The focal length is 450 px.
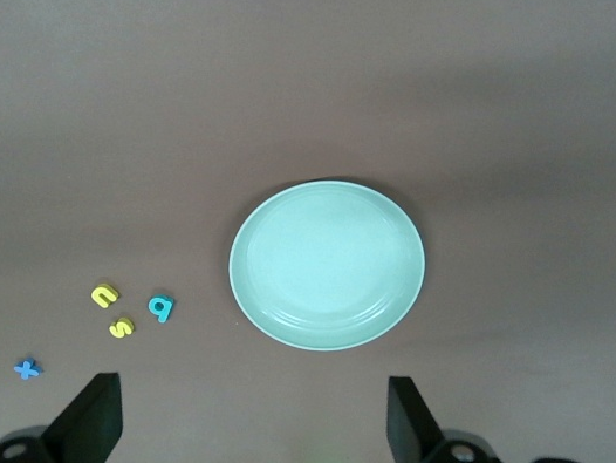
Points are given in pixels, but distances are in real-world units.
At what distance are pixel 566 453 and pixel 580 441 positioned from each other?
2.6 cm

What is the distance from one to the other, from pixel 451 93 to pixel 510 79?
52 millimetres

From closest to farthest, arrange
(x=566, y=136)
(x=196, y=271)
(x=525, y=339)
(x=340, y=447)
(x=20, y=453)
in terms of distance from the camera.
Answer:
(x=20, y=453)
(x=566, y=136)
(x=196, y=271)
(x=525, y=339)
(x=340, y=447)

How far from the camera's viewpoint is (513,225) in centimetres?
47.1

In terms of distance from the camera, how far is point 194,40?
0.39 meters

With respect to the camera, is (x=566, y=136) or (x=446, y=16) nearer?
(x=446, y=16)

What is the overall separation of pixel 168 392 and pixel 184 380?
3.1 centimetres

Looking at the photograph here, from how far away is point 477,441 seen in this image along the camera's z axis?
0.61 metres

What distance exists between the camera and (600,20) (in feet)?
1.27

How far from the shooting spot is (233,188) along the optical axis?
1.473 feet

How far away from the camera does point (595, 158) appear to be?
44.1 centimetres

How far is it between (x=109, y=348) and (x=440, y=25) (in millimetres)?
498

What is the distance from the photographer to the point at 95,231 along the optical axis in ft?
1.54

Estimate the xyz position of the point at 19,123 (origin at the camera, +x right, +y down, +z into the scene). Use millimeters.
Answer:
(-277, -103, 418)

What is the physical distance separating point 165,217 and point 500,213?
341 mm

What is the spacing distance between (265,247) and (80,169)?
201mm

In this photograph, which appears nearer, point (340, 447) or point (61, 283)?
point (61, 283)

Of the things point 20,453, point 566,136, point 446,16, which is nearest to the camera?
point 20,453

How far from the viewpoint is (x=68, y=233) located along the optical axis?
0.47 m

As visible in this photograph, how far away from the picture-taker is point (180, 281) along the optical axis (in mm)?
496

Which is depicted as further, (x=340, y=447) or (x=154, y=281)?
(x=340, y=447)

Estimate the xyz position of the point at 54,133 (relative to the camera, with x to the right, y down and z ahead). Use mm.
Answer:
(-245, -95, 422)

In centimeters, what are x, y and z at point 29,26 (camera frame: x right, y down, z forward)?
(-24.5, -18.1, 38.1)
